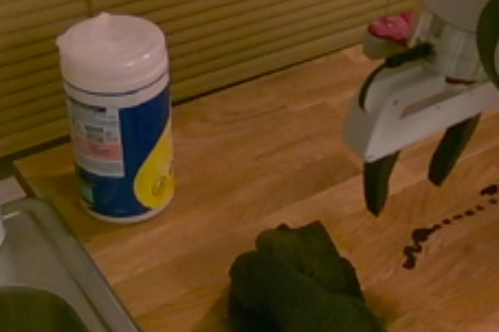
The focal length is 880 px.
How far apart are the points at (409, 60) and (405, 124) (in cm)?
6.0
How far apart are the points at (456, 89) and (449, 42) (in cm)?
6.8
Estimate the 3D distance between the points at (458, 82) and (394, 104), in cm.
6.8
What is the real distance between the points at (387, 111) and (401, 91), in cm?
1.9
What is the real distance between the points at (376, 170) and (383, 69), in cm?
13.7
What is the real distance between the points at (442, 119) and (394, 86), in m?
0.091
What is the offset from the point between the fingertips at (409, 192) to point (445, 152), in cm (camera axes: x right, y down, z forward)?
3.5, -3.8, 0.6
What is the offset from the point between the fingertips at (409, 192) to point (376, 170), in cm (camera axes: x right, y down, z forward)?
-3.4, -2.7, -6.3
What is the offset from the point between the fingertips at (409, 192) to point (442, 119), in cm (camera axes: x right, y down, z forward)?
2.4, -7.4, -8.6
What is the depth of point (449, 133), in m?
0.849
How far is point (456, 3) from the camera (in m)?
0.687
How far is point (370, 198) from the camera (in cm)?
82.5
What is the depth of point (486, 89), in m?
0.792
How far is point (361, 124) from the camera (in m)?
0.720
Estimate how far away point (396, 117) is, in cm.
71.4
